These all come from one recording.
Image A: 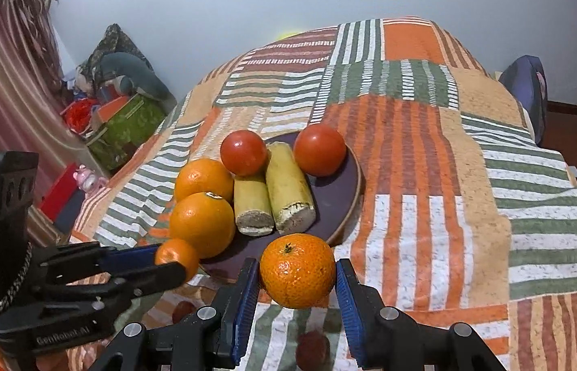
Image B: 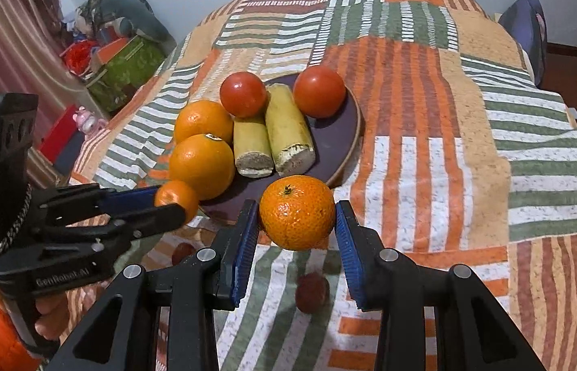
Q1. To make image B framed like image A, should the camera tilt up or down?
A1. up

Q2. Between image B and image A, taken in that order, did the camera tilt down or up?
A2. up

